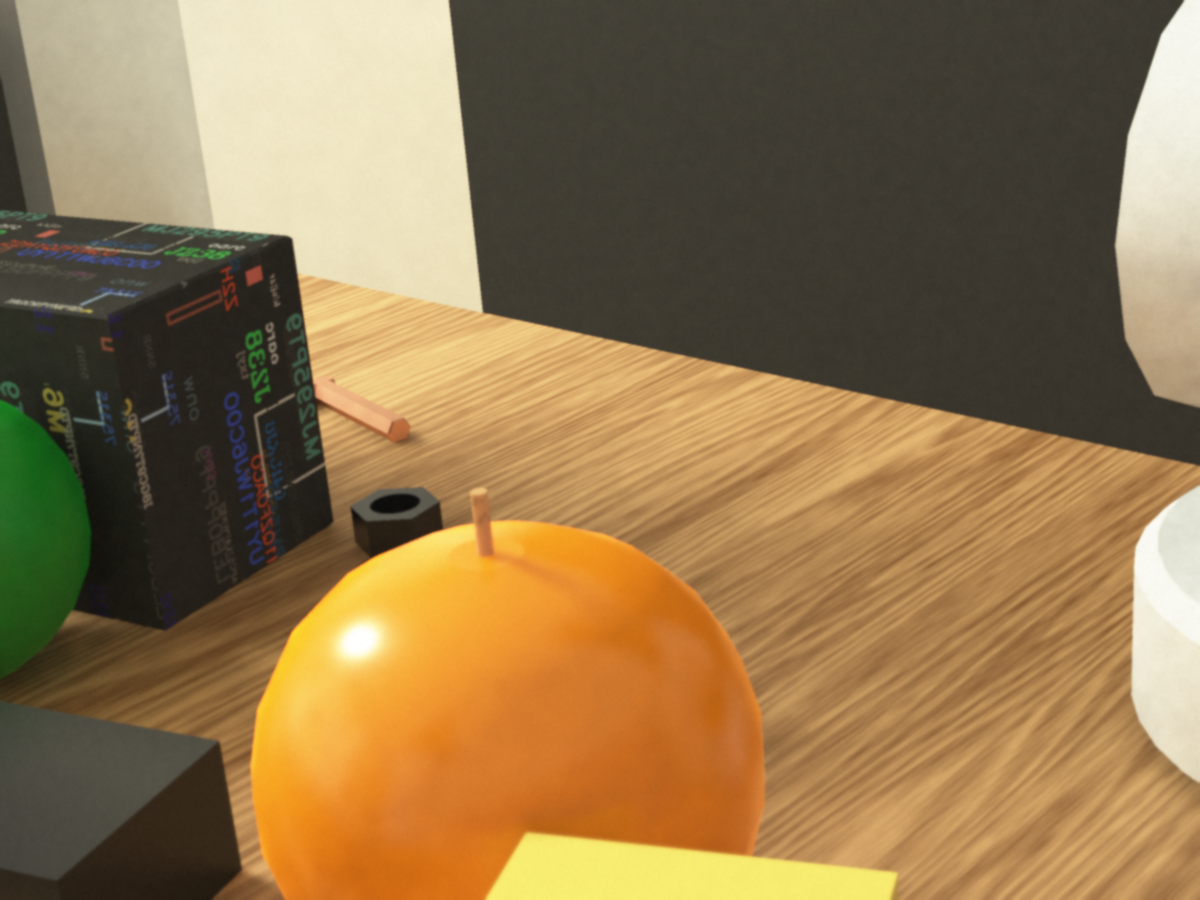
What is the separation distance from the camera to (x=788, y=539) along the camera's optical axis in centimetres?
46.4

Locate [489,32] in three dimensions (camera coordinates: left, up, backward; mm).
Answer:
(50, 189, -886)

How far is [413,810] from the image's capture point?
0.27 m

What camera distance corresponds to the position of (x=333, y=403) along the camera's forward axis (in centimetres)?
56.6

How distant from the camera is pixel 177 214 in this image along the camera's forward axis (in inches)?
109.25

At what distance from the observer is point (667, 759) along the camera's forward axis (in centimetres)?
27.6

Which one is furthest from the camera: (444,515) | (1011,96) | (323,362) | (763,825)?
(1011,96)

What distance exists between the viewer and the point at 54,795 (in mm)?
330

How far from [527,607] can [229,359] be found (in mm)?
192

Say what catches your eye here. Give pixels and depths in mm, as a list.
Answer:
- nut (394, 519): 469 mm

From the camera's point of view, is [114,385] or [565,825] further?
[114,385]

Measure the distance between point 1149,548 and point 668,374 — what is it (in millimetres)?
229

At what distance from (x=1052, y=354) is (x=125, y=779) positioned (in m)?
0.49

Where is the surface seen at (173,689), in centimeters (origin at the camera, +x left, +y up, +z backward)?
(9.1, -5.1, -41.9)

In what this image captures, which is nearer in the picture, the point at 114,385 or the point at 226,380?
the point at 114,385

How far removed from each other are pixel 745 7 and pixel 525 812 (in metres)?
0.57

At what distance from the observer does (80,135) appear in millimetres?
2633

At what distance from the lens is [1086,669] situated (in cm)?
39.5
